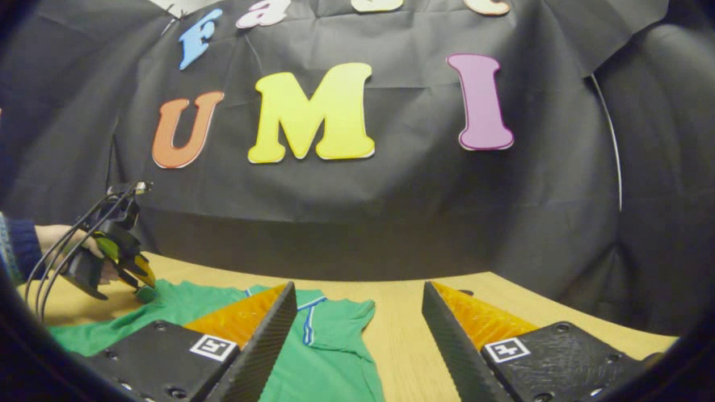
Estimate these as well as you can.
Tell me if the spot at (334, 244) is nearer to the camera than 30cm.
1. No
2. Yes
1.
Work out how far the spot at (437, 64) is from the camera's viewpoint.
1. 61.1cm
2. 116.1cm
1.
Depth to the spot at (338, 139), please.
1. 114.5cm
2. 205.4cm
3. 63.8cm
4. 35.6cm
3.
farther from camera: the spot at (387, 43) or the spot at (520, 324)?
1. the spot at (520, 324)
2. the spot at (387, 43)
2.
Tell me the distance from the viewpoint to the spot at (447, 169).
1. 59.2cm
2. 127.6cm
3. 12.7cm
4. 27.4cm
1.
Camera-to-spot at (425, 67) range?
1. 30.9cm
2. 43.8cm
3. 62.0cm
3.
